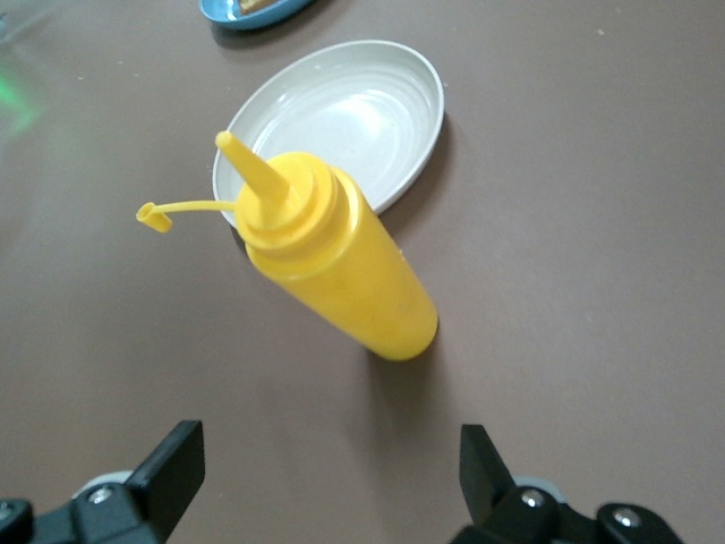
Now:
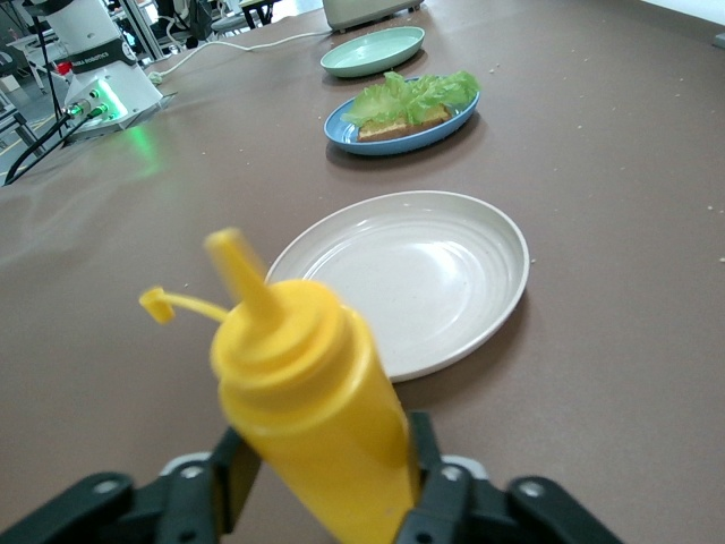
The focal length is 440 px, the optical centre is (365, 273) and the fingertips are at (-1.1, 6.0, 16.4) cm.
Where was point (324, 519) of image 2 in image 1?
[357, 334]
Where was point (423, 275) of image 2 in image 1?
[353, 131]
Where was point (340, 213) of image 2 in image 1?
[258, 95]
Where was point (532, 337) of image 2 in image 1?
[461, 151]
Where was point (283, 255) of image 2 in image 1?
[220, 153]
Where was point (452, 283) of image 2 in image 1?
[381, 129]
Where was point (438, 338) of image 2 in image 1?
[384, 178]
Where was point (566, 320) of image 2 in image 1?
[484, 127]
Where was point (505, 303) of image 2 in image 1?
[431, 129]
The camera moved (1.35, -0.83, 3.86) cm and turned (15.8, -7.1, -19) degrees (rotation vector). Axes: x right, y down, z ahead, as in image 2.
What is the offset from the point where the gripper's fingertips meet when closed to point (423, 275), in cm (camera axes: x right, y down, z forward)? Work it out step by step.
Match in image 1: (353, 131)
Lens distortion: small
Corrected for the turn = (353, 131) rotated by (-15.8, 7.1, 19) degrees = (432, 267)
Disparity in x = 432 - 423 = 9 px, too small to triangulate
Depth by eye ≈ 33.6 cm
Right of the camera = (x - centre x) · depth / focal length = (423 - 365) · 33.6 / 440 = 4.4 cm
Down from the camera = (y - centre y) · depth / focal length = (275 - 273) · 33.6 / 440 = 0.2 cm
Offset = (right, down, depth) - fingertips = (4.4, 0.2, 33.6) - (-1.1, 6.0, 16.4) = (5.5, -5.8, 17.2) cm
Between the fingers? no
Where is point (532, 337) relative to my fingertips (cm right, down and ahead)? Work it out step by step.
Match in image 1: (461, 151)
Lens distortion: small
Corrected for the turn = (461, 151) rotated by (-15.8, 7.1, 19) degrees = (531, 318)
Disparity in y = 318 - 337 = -19 px
Pixels from centre = 318 - 273 = 45 px
Depth = (focal length · move down - pixels from centre · move ahead) / disparity = (440 · (-0.83) - 45 · 3.86) / (-19) = (-365.2 - 173.7) / (-19) = -538.9 / (-19) = 28.4 cm
Right of the camera = (x - centre x) · depth / focal length = (532 - 365) · 28.4 / 440 = 10.8 cm
Down from the camera = (y - centre y) · depth / focal length = (337 - 273) · 28.4 / 440 = 4.1 cm
Offset = (right, down, depth) - fingertips = (10.8, 4.1, 28.4) - (-1.1, 6.0, 16.4) = (11.9, -1.9, 12.0) cm
Between the fingers? no
